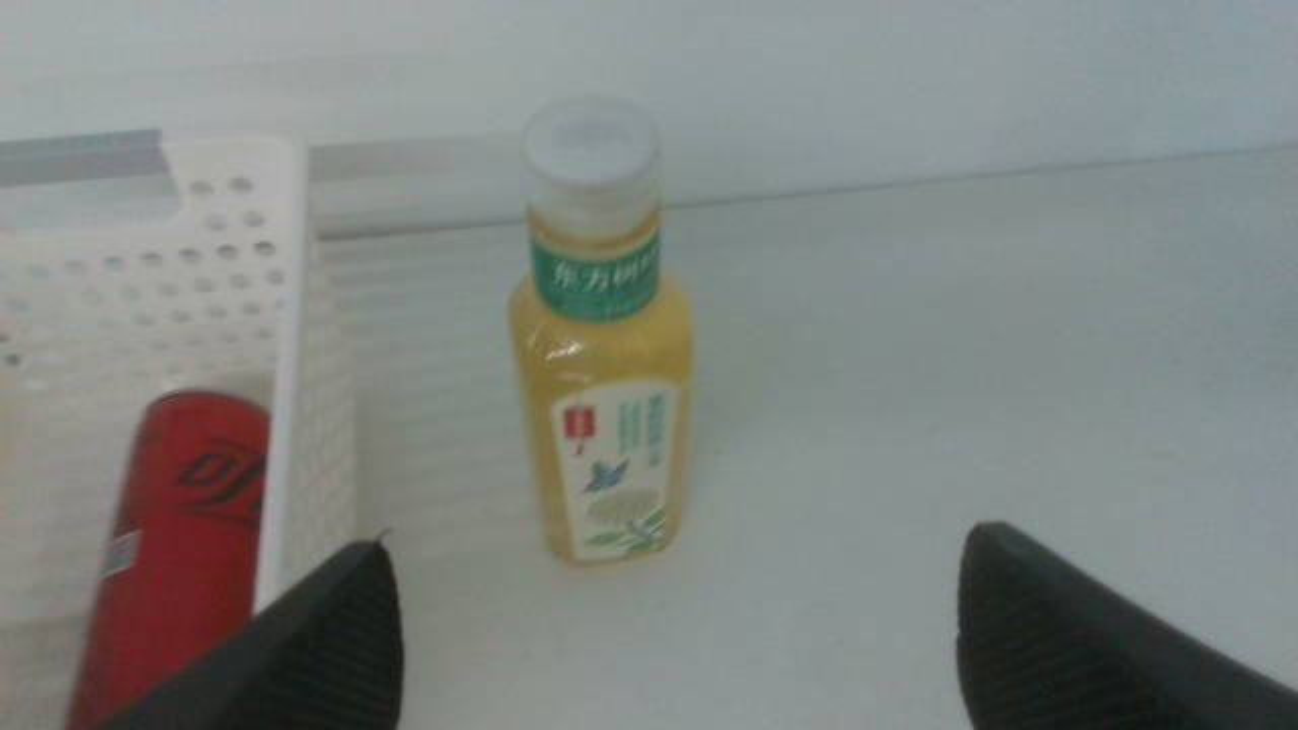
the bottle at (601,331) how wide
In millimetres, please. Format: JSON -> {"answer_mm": 58}
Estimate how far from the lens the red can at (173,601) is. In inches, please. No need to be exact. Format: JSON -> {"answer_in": 12}
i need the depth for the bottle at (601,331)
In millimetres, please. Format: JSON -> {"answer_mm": 289}
